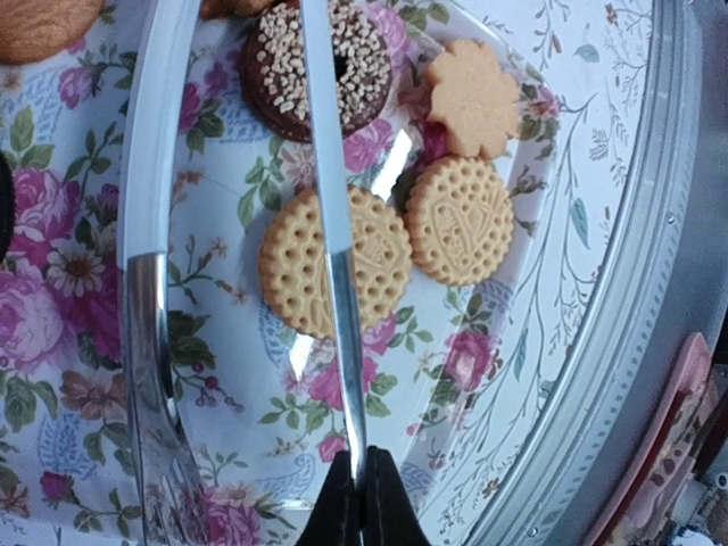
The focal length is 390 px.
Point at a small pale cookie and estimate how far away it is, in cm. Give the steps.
Pixel: (458, 221)
Edge pixels: (459, 158), (459, 284)
Apparent span = 284 - 158 = 126 px
Physical span ≈ 4.5 cm
Distance from the camera = focal length × physical span / apparent span = 390 × 4.5 / 126 = 13.9 cm
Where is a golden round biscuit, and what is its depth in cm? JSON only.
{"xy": [291, 264], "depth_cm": 10.7}
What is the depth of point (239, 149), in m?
0.105
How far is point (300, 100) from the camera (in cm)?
9.4
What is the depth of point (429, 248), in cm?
12.7
